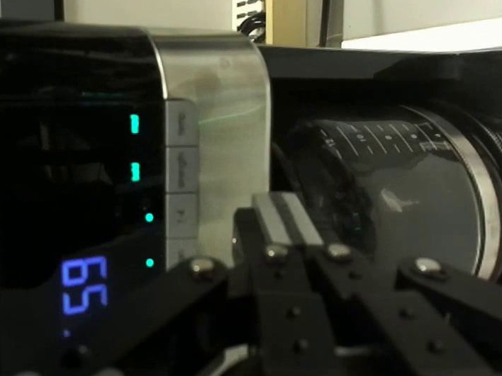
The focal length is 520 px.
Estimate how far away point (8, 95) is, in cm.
15.8
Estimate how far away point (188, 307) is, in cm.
10.6
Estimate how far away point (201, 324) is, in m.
0.12
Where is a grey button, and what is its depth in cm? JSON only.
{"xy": [182, 156], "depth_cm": 18.0}
